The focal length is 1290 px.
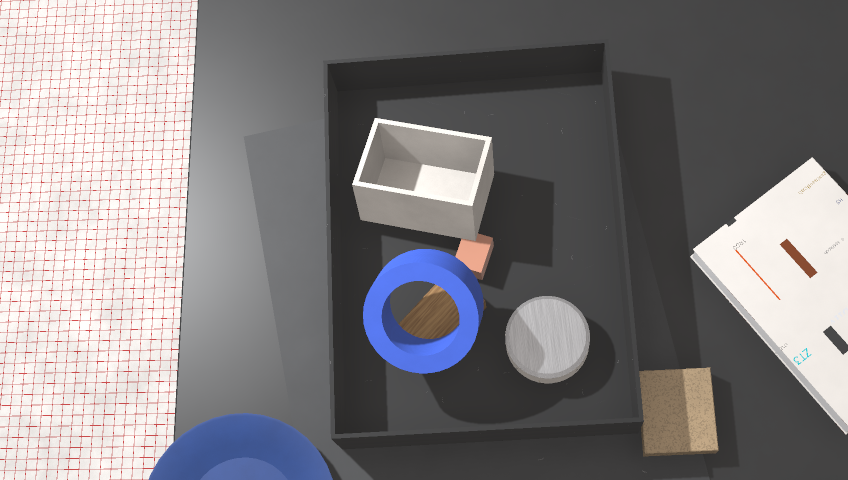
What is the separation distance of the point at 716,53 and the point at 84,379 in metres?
1.151

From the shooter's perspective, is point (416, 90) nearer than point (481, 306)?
No

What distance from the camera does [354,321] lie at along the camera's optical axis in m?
1.349

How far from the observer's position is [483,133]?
1398 mm

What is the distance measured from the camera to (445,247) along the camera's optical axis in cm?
136.4

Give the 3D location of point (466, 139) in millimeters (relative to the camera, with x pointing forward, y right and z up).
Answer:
(1317, 44, 103)

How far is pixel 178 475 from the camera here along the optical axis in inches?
51.49

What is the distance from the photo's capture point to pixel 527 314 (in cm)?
129.9

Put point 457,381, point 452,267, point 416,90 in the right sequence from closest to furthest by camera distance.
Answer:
point 452,267, point 457,381, point 416,90

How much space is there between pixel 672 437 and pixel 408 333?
0.280 m

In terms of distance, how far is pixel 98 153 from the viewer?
2157 millimetres

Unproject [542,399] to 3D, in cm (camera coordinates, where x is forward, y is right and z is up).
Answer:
(130.7, 12.0, -16.2)

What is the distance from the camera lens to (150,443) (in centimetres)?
200.4

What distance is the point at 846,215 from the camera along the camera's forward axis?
131.3 cm

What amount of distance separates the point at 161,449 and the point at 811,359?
3.591 ft

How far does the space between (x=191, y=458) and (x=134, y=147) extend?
3.137ft

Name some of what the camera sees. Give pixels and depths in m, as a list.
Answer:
- block (476, 254): 1.328 m

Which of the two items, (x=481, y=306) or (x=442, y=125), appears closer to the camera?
(x=481, y=306)
